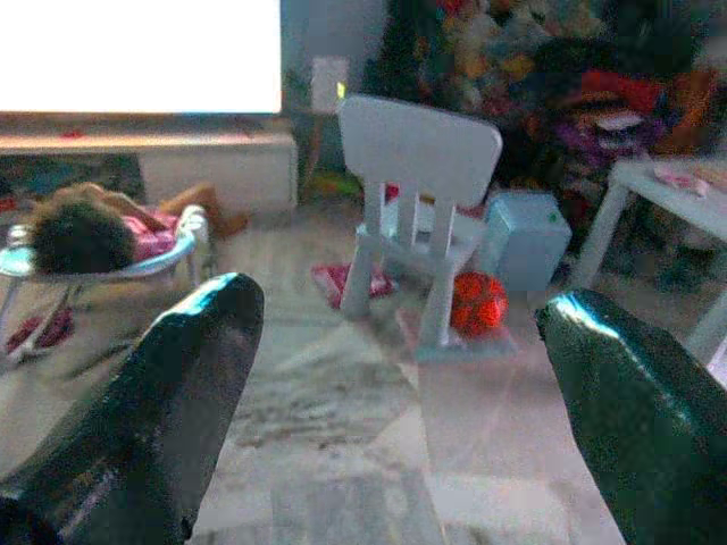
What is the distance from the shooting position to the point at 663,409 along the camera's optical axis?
0.065m

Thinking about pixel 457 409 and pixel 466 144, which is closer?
pixel 466 144

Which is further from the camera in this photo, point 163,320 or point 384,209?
point 384,209

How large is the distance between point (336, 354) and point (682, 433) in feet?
3.841

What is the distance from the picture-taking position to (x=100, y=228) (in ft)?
2.897

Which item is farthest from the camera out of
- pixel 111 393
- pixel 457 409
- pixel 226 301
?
pixel 457 409

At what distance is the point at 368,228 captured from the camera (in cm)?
117.7

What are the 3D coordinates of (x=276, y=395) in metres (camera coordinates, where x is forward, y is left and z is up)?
(1.088, 0.206, -0.301)

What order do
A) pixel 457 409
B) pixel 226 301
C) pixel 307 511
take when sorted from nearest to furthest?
pixel 226 301
pixel 307 511
pixel 457 409

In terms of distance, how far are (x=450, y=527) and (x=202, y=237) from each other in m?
0.872

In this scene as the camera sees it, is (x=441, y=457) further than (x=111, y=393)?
Yes

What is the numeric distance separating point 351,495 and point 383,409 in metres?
0.221

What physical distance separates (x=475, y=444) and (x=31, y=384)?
1.027 metres

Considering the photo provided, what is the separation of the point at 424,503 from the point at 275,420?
14.29 inches

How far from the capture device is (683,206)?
1.096 m

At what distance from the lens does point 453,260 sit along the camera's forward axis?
110.3cm

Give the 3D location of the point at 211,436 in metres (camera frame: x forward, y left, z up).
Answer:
(0.077, 0.025, -0.028)

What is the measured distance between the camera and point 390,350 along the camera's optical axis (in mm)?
1240

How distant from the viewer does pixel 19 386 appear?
1.056m

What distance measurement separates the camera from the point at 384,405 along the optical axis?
1085mm

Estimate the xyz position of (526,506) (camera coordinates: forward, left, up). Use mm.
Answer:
(903, -322, -470)

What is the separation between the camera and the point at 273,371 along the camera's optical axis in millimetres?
1146

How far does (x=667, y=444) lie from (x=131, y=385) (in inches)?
2.95
